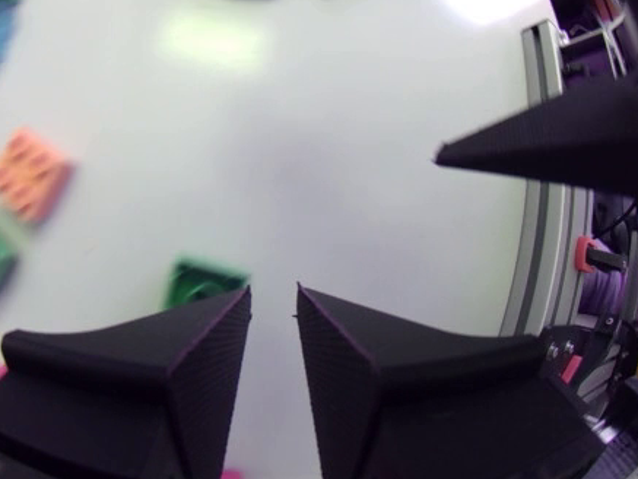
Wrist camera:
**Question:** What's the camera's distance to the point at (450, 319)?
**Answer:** 20.9 centimeters.

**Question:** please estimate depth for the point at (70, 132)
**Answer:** 11.7 centimeters.

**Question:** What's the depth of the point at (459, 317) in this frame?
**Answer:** 21.3 centimeters.

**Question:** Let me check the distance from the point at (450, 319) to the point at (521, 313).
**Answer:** 7.1 centimeters.

